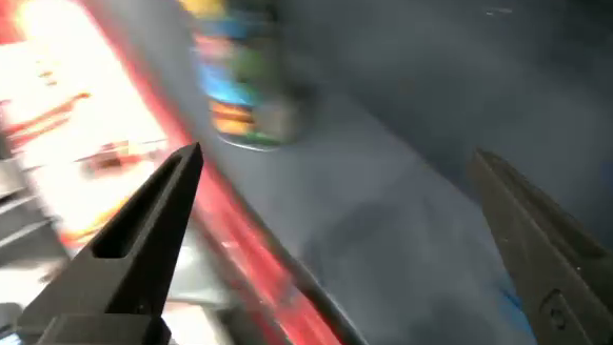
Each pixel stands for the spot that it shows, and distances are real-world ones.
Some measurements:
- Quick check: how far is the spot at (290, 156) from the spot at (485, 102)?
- 0.18 m.
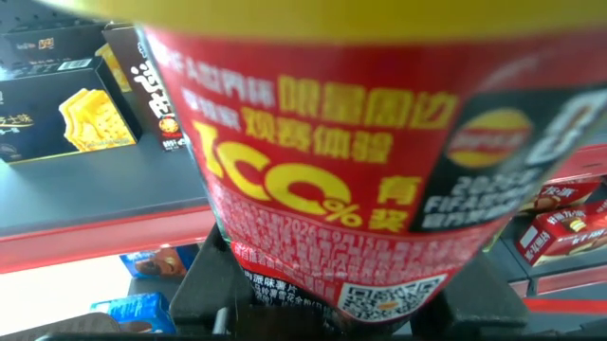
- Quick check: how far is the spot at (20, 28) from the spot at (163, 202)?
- 0.33 m.
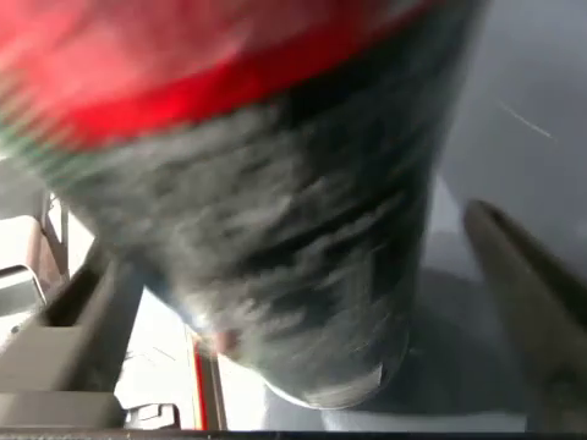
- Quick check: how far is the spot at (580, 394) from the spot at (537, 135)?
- 0.18 m.
